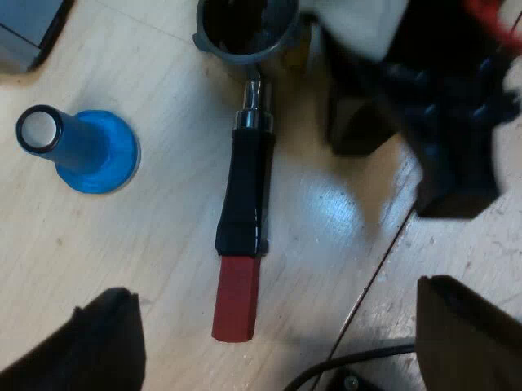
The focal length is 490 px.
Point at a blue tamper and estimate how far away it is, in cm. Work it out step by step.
Position in the image: (90, 151)
Opposite edges: (73, 189), (81, 112)
Size in the image = sqrt((81 - 73)**2 + (189 - 112)**2) = 77 px
True size ~ 4.6 cm
Depth = focal length * true size / size in the image = 490 * 4.6 / 77 = 29.3 cm
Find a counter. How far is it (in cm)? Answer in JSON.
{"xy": [162, 244], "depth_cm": 29.9}
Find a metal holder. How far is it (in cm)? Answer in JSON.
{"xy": [245, 162], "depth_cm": 27.5}
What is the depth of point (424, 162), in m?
0.146
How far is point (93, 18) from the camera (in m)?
0.315
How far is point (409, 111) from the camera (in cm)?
15.2
